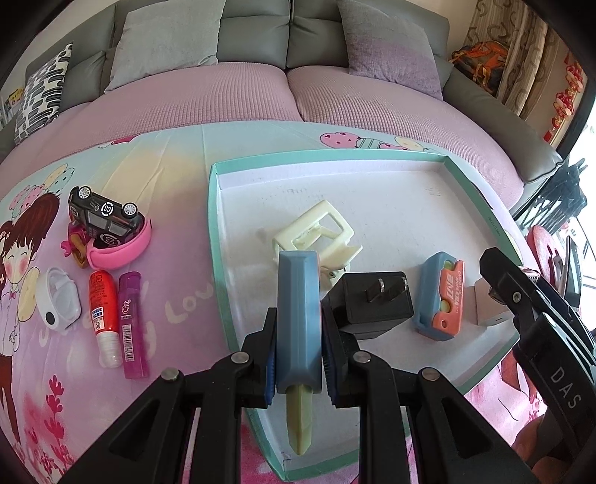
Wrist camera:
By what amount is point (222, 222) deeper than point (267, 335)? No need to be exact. 8 centimetres
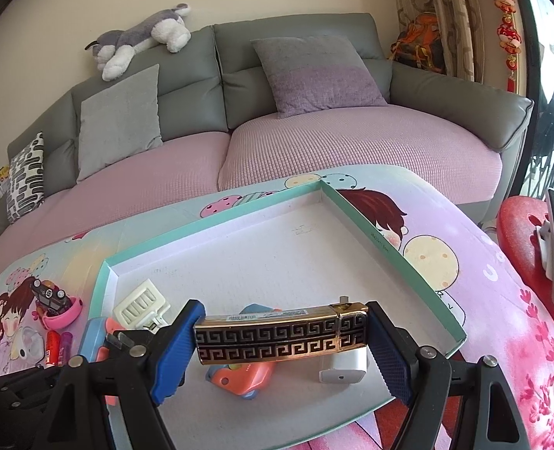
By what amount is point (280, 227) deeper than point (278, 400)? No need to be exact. 14 centimetres
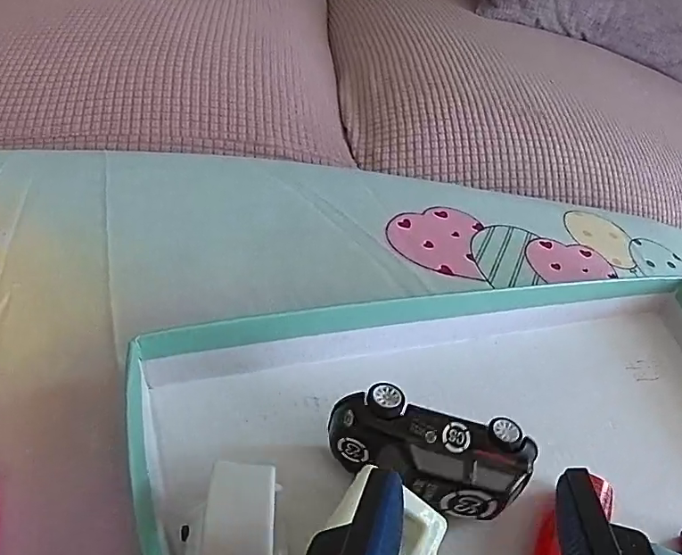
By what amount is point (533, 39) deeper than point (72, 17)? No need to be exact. 20 centimetres
